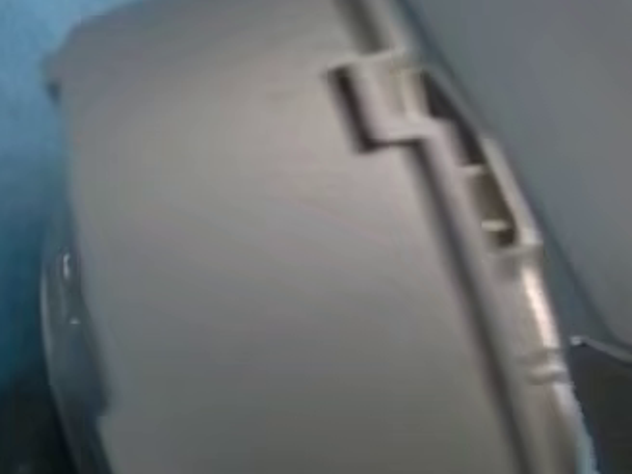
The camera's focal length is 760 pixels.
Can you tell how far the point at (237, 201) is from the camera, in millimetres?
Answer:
It's about 69 millimetres away.
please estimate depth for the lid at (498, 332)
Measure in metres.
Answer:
I'd estimate 0.066 metres.
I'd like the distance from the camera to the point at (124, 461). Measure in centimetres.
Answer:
Maybe 6.2 centimetres.
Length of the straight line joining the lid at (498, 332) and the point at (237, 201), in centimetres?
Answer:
approx 2.6 centimetres
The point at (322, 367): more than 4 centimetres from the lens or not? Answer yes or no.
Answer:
yes
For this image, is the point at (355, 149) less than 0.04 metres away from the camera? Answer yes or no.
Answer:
no
